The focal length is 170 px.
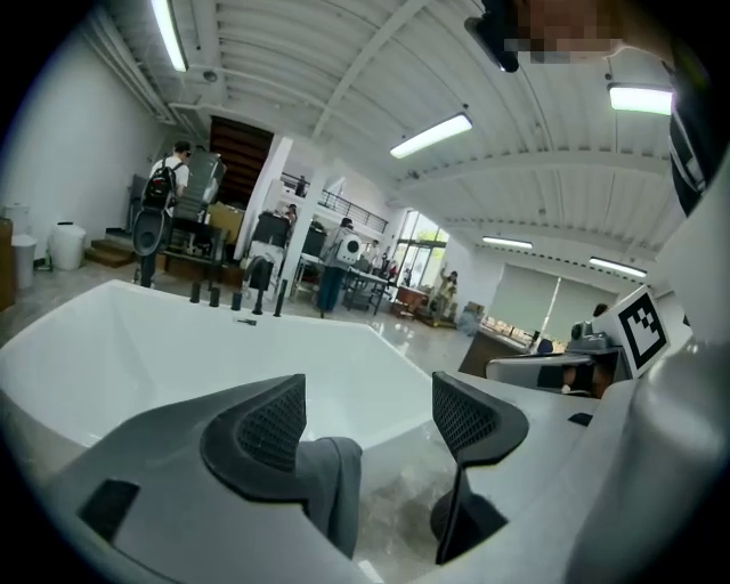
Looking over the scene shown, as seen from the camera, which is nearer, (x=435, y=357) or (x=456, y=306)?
(x=435, y=357)

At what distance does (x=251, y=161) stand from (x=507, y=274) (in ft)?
23.352

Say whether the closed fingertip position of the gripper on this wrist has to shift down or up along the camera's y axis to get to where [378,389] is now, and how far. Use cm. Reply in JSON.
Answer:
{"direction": "down", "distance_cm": 46.9}

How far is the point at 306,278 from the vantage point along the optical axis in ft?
10.676

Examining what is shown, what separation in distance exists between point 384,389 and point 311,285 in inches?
106.13

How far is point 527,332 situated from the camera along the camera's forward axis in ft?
12.511

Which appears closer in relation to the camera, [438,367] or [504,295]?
[438,367]

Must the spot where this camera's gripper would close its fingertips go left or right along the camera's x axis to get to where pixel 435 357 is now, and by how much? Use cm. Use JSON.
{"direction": "right", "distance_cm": 97.0}

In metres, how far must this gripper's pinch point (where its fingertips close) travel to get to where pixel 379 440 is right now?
0.384

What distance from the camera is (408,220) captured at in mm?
5492

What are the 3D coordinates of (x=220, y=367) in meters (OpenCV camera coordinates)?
(-0.709, 0.365, 0.621)

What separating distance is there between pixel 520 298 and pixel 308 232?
19.072ft

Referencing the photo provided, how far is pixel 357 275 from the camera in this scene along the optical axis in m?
3.323

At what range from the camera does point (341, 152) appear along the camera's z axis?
2560 mm

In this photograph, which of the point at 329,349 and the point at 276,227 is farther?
the point at 276,227

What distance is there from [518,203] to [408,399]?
349.7 centimetres

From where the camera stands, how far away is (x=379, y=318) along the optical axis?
348.3cm

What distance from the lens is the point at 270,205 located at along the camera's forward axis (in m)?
3.436

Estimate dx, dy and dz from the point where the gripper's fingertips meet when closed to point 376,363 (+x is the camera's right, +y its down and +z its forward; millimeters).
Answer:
(27, 354, 812)

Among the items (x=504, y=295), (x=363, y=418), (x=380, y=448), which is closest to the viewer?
(x=380, y=448)

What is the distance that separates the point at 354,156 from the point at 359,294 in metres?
2.733

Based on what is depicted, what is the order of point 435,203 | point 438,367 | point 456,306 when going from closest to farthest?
point 438,367
point 435,203
point 456,306

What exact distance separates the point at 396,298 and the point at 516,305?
3685mm

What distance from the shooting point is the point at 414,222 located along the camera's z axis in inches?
211.56

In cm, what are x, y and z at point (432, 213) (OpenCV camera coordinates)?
(155.1, -192.8, 396.1)

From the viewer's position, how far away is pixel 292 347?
829mm

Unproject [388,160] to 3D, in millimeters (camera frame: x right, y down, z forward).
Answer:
(314, -2337, 2637)
